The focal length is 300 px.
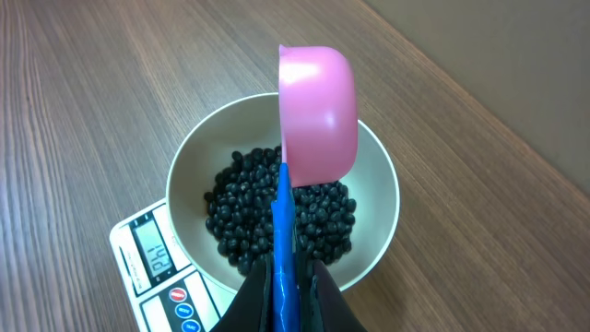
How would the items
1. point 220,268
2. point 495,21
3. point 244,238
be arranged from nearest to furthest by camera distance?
1. point 220,268
2. point 244,238
3. point 495,21

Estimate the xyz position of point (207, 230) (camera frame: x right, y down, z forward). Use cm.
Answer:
(-7.0, 5.4, 25.0)

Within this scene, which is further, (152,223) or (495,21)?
(495,21)

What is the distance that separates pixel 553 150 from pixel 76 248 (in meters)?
0.54

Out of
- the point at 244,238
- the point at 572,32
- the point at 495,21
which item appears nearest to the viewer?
the point at 244,238

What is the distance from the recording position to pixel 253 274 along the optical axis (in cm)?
8.0

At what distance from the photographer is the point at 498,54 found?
368 millimetres

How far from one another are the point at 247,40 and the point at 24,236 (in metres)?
0.36

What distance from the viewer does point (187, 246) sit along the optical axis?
199mm

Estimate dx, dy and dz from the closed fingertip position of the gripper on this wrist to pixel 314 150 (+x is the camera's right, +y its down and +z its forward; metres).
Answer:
(0.010, -0.041, 0.032)

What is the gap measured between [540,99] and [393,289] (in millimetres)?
285

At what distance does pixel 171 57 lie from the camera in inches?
16.46

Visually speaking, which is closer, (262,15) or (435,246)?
(435,246)

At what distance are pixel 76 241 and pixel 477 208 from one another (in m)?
0.42

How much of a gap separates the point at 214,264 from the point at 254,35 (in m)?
0.35

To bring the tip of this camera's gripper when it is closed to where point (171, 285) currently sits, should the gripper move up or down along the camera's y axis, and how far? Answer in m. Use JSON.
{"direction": "down", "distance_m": 0.068}

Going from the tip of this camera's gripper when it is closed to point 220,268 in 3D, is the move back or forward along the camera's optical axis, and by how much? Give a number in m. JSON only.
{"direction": "forward", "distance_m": 0.128}

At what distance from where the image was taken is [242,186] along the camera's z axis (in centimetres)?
26.0

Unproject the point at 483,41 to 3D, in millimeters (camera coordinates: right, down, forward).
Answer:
(244, -157, 377)

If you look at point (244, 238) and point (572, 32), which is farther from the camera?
point (572, 32)

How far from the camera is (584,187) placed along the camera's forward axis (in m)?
0.35

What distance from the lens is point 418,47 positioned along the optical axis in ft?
1.50

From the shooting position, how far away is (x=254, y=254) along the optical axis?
0.24 m

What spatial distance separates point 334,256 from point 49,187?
303mm

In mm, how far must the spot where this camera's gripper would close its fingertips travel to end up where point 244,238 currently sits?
157

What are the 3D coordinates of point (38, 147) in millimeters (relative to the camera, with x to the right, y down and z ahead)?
(-288, -21, 336)

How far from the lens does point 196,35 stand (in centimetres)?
44.5
